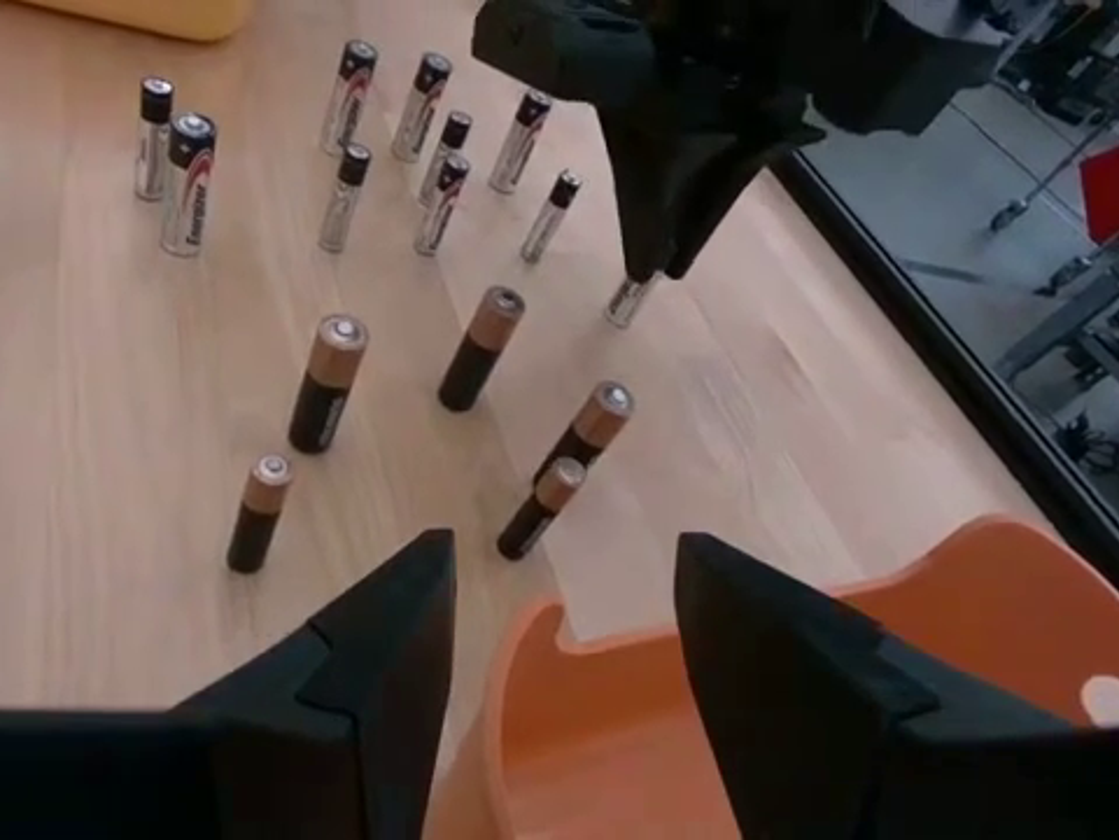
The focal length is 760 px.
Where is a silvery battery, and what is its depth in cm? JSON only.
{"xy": [434, 71], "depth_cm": 31.2}
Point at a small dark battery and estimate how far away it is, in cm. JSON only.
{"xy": [558, 481], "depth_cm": 20.5}
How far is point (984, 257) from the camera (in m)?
2.779
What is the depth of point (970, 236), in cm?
284.1
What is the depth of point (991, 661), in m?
0.224
